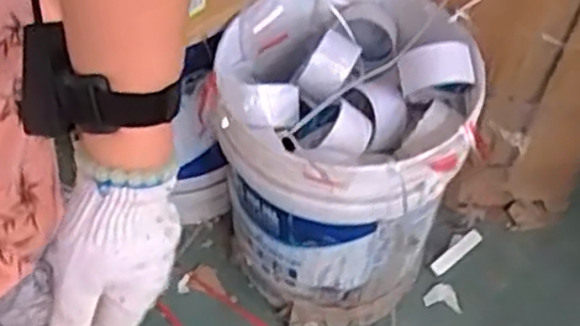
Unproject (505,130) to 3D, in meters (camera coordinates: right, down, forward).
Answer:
(0.291, -0.044, 1.073)

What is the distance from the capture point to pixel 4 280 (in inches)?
26.29

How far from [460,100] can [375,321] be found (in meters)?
0.349

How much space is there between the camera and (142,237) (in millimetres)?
490

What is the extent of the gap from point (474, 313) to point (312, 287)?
0.266m

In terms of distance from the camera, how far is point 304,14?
40.23 inches

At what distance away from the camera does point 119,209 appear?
48.0 cm

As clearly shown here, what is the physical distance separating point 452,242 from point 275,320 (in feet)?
0.986

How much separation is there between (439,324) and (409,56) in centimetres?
40.9

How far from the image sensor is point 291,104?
3.090 ft

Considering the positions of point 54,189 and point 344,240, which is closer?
point 54,189

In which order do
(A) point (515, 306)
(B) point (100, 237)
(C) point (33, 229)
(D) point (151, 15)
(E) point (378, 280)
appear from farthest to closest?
(A) point (515, 306) > (E) point (378, 280) > (C) point (33, 229) > (B) point (100, 237) > (D) point (151, 15)

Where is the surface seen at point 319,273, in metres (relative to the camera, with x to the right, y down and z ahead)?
(0.037, 0.140, 1.009)

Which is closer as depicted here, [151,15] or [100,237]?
[151,15]

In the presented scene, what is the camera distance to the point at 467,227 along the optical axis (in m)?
1.234

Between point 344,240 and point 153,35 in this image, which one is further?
point 344,240

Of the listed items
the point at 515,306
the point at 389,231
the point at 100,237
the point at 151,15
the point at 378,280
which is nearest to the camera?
the point at 151,15

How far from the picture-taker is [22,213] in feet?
2.137

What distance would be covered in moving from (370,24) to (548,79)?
0.232 metres

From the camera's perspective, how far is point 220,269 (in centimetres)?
118.1

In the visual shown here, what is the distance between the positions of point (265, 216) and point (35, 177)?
1.163 ft

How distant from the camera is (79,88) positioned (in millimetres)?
457

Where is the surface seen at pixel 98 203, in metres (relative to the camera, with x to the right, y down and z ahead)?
(-0.115, 0.024, 0.480)
